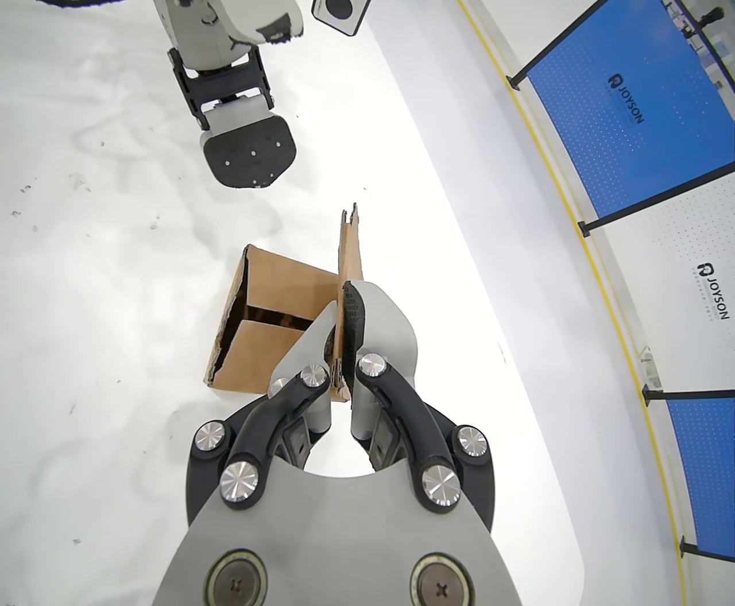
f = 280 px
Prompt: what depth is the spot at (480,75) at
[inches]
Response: 76.2 in from the camera.

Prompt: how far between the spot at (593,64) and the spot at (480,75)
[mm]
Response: That's roughly 744 mm.

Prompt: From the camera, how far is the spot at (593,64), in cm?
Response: Depth: 170.2 cm.

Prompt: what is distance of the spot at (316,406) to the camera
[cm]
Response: Close to 8.7 cm.

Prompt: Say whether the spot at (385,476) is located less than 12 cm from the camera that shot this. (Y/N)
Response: Y

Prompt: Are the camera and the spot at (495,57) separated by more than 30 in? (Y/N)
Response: Y

